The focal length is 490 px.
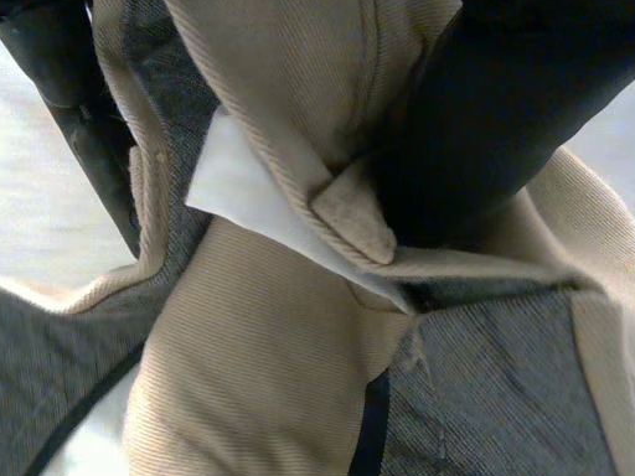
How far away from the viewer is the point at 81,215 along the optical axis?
0.563 metres

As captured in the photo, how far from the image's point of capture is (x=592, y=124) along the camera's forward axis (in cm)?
87.1

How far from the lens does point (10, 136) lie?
56.7 cm

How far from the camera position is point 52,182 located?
0.565m

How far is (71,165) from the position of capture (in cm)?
57.7

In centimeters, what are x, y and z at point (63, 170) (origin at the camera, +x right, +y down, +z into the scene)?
(-30.7, -8.2, 57.3)

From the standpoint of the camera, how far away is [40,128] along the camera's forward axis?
1.907ft

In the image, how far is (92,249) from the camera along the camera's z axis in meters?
0.554

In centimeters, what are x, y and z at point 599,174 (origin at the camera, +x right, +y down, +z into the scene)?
(46.7, -10.6, 83.6)

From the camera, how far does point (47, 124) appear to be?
23.05 inches
